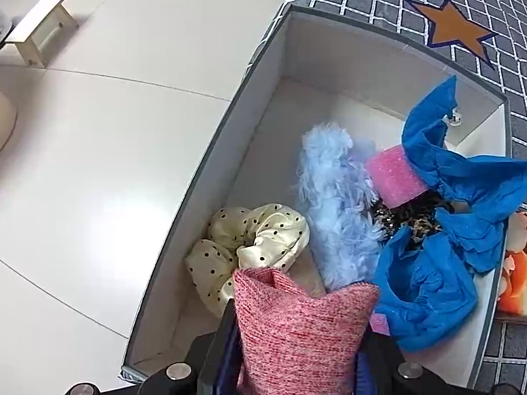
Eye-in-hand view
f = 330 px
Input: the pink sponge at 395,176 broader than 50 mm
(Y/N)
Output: N
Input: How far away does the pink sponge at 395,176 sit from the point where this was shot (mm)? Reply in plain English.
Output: The estimated depth of the pink sponge at 395,176 from the camera is 234 mm.
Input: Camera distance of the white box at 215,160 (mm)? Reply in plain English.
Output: The depth of the white box at 215,160 is 200 mm.
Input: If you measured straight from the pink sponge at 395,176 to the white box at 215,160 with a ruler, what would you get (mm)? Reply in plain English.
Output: Going straight from the pink sponge at 395,176 to the white box at 215,160 covers 129 mm.
